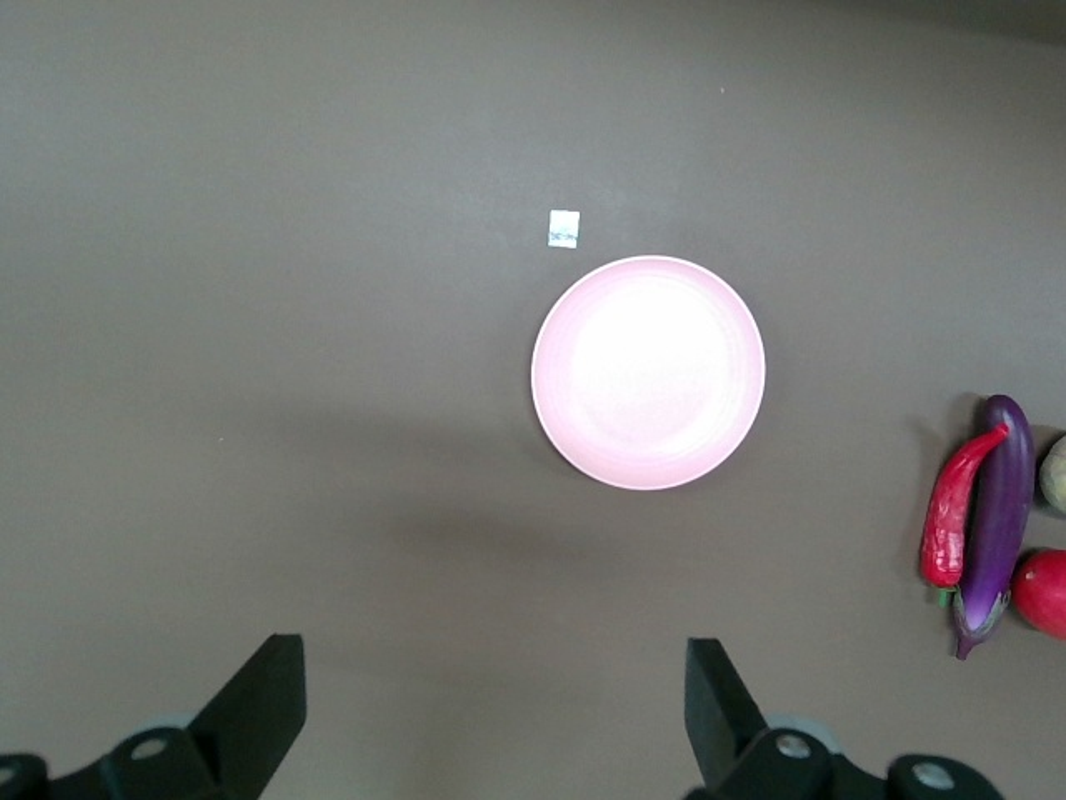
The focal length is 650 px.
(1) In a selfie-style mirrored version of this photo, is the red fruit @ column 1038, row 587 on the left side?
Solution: yes
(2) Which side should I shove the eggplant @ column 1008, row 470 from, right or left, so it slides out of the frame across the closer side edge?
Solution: left
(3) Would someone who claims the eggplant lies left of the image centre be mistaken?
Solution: yes
